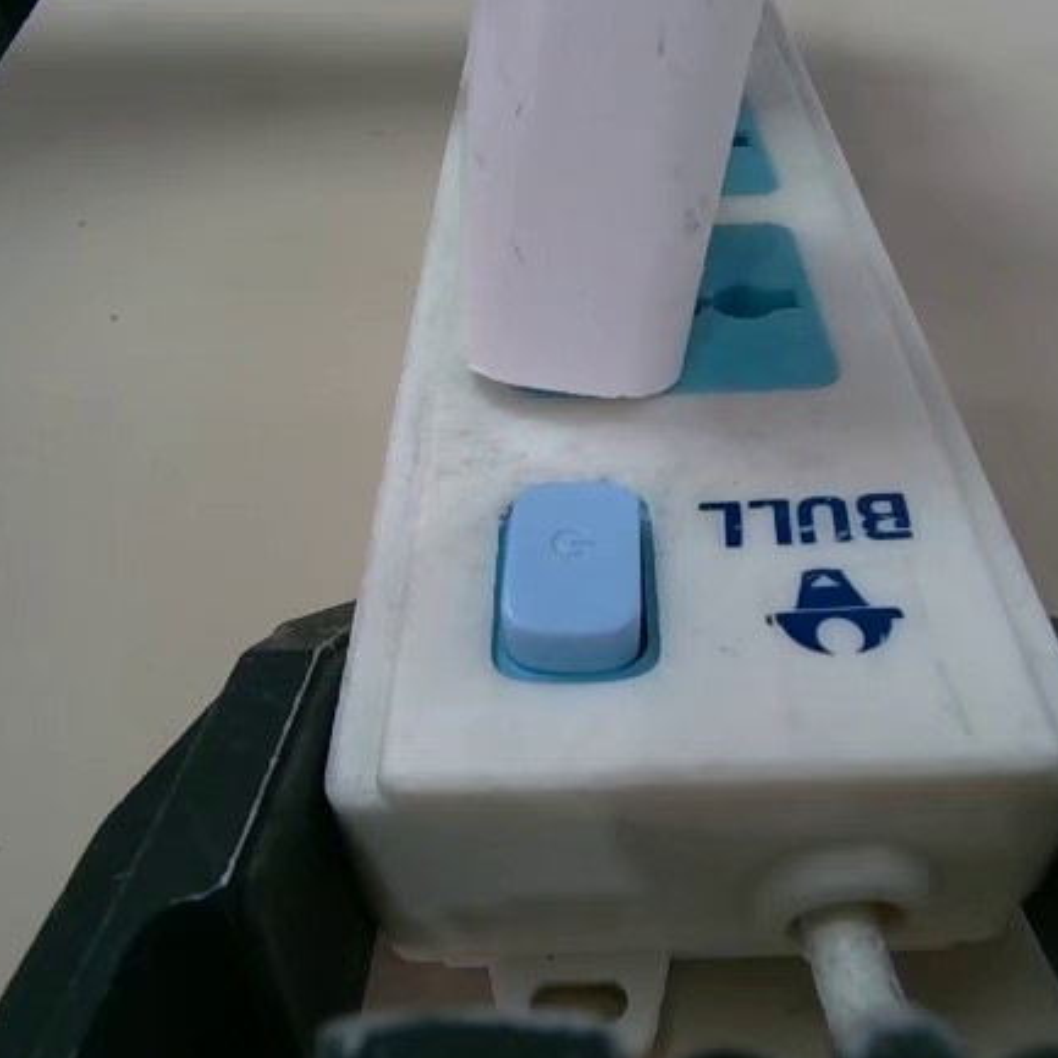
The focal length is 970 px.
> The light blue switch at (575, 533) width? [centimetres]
1.1 cm.
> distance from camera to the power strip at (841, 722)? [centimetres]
6.8 cm.
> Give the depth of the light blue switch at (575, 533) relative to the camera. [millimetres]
76 mm.
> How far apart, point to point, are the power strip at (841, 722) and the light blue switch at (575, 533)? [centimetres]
2.5 cm.
